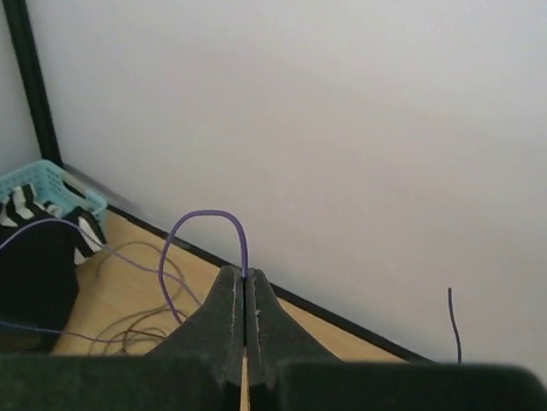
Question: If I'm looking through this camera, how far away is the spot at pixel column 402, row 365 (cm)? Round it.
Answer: 3 cm from the camera.

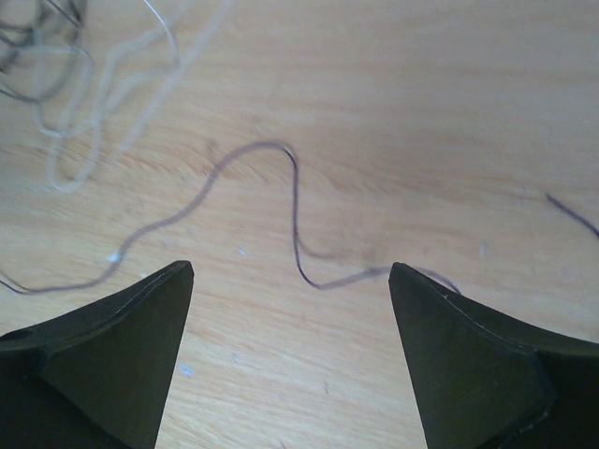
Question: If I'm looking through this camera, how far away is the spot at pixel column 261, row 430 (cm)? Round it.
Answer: 27 cm from the camera.

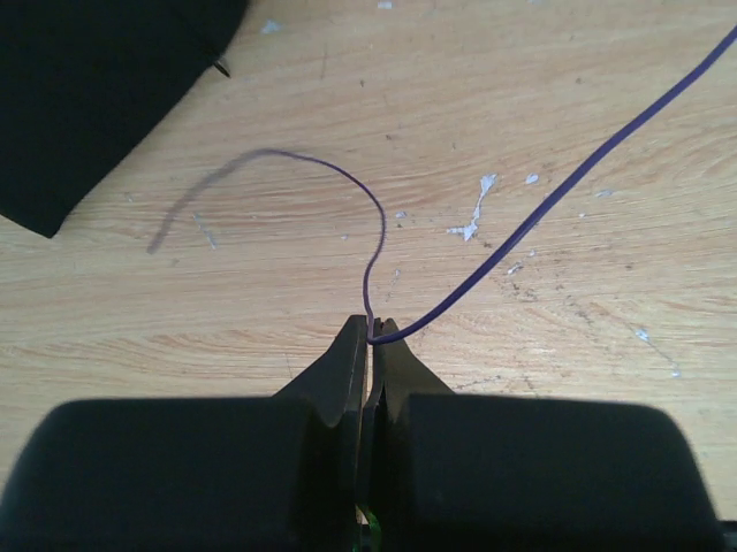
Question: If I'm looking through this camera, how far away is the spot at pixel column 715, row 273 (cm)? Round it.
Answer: 24 cm from the camera.

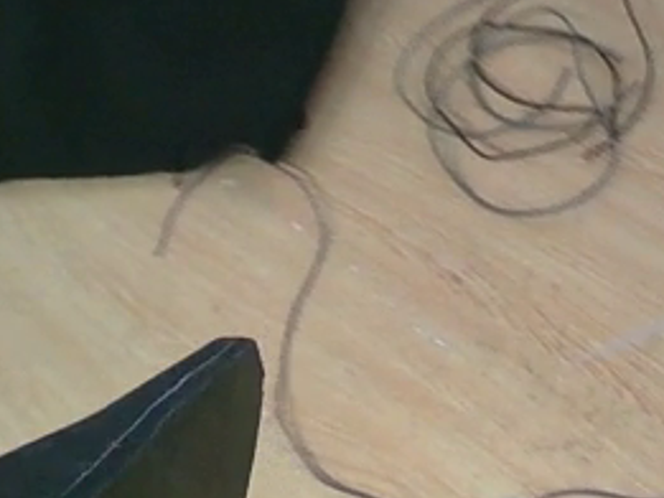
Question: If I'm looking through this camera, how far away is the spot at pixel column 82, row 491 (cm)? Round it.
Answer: 9 cm from the camera.

